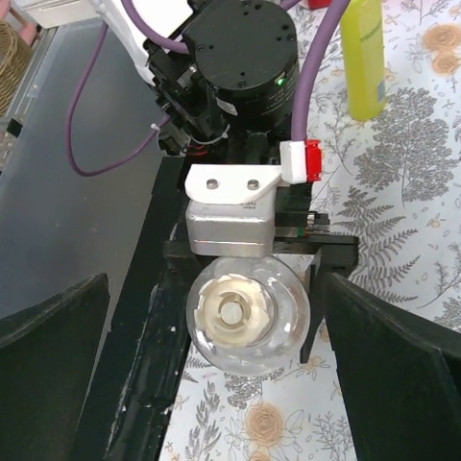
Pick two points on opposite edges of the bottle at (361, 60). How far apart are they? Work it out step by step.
Actual span ~ 4.2 cm
Edge pixels: (344, 61), (384, 59)
Span in pixels = sqrt((384 - 344)**2 + (61 - 59)**2) = 40 px
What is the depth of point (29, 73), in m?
0.83
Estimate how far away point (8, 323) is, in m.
0.09
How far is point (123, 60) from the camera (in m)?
0.71
